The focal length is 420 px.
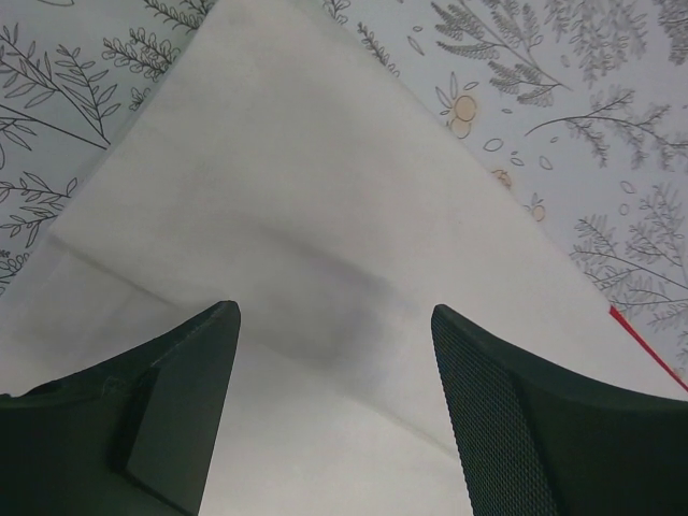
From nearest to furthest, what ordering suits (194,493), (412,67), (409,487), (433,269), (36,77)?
(194,493), (36,77), (412,67), (433,269), (409,487)

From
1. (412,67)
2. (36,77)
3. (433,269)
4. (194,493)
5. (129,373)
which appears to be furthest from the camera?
(433,269)

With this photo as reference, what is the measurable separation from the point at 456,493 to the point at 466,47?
220mm

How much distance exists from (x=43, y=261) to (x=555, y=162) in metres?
0.21

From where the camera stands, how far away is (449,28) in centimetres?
16.6

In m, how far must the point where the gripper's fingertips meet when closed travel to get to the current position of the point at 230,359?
0.04

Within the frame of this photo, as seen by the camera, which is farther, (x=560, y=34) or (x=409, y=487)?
(x=409, y=487)

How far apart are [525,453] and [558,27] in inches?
7.19

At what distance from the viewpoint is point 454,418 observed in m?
0.12

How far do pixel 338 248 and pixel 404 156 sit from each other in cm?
4.7

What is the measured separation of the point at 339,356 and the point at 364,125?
0.10 m

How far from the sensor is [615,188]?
21.1 centimetres

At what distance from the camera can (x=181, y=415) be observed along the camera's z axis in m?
0.10

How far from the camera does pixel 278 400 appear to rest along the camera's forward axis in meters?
0.18

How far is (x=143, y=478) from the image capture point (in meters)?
0.08

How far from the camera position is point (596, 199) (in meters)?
0.21

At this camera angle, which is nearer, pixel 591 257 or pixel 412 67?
pixel 412 67

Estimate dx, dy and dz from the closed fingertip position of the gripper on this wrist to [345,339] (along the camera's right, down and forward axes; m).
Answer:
(0.006, 0.016, 0.035)

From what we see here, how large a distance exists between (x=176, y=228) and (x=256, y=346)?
0.06 meters

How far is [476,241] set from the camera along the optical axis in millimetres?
193

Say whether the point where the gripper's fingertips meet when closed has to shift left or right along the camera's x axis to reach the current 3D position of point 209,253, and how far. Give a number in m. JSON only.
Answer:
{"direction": "left", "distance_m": 0.046}

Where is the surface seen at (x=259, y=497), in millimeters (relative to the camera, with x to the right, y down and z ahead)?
(-34, 107, 190)

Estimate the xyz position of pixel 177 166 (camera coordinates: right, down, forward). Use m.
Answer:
(-0.056, -0.034, 0.148)

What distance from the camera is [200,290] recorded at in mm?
160

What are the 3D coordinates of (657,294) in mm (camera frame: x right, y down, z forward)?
(184, 18, 238)

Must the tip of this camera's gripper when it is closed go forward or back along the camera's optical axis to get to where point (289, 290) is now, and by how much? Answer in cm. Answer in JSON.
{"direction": "forward", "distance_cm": 2.2}

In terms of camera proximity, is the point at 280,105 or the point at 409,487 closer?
the point at 280,105
